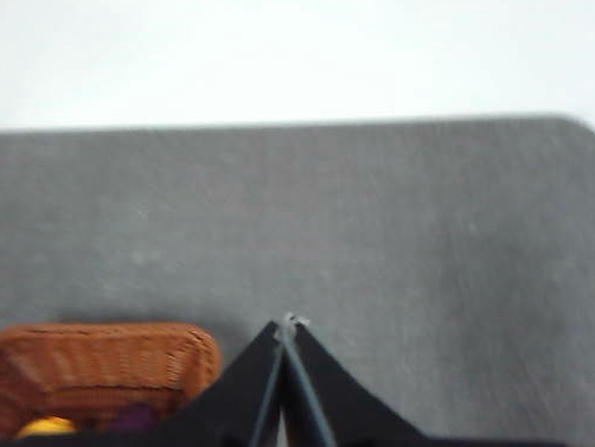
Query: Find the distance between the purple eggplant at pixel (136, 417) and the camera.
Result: 40.9 cm.
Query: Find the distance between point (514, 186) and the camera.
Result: 61.9 cm.
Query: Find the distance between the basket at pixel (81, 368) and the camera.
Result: 45.1 cm.
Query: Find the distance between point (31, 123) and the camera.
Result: 65.4 cm.
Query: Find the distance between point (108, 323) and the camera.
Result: 50.9 cm.
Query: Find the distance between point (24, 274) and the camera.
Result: 54.0 cm.
